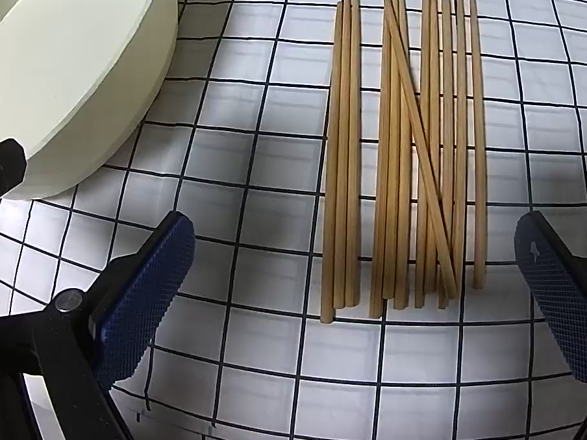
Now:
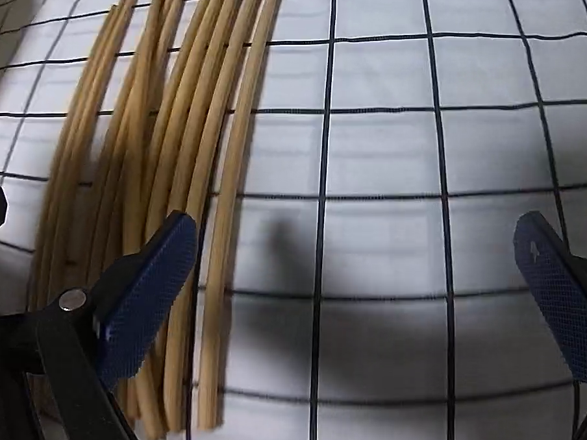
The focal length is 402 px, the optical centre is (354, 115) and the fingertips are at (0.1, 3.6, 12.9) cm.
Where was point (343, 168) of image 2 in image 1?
[533, 135]
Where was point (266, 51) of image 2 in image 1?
[480, 60]
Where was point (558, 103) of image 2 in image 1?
out of view
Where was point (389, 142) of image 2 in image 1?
[555, 123]
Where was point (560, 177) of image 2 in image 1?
out of view
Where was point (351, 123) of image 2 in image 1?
[535, 111]
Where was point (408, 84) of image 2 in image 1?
[561, 91]
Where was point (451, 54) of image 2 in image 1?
[580, 75]
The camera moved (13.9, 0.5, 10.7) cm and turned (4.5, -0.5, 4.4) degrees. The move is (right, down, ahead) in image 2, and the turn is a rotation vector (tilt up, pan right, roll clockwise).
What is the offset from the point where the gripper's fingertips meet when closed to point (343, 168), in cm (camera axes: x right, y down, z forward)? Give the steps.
In image 1: (533, 135)
Lens distortion: too large to triangulate
Depth ≈ 15.9 cm
Right of the camera = (x - centre x) × depth / focal length = (343 - 354) × 15.9 / 402 = -0.4 cm
Down from the camera = (y - centre y) × depth / focal length = (168 - 115) × 15.9 / 402 = 2.1 cm
Offset = (right, down, depth) - fingertips = (-0.4, 2.1, 15.9) - (0.1, 3.6, 12.9) = (-0.5, -1.5, 3.0) cm
Would the fingertips close on that exact spot? no
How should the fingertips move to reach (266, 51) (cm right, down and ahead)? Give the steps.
In image 1: (480, 60)
Lens distortion: small
Without the rotation = (480, 60) rotated by (-4.5, 0.5, -4.4) degrees = (479, 82)
Shift in x = 479 - 266 = 213 px
Pixels from centre = 479 - 354 = 125 px
Depth = (focal length × move right - pixels from centre × move ahead) / shift = (402 × 13.9 - 125 × 10.7) / 213 = (5587.8 - 1337.5) / 213 = 4250.3 / 213 = 20.0 cm
Right of the camera ≈ -4.5 cm
Down from the camera ≈ -3.3 cm
Offset = (right, down, depth) - fingertips = (-4.5, -3.3, 20.0) - (0.1, 3.6, 12.9) = (-4.6, -6.9, 7.1) cm
Would the fingertips close on that exact spot? no
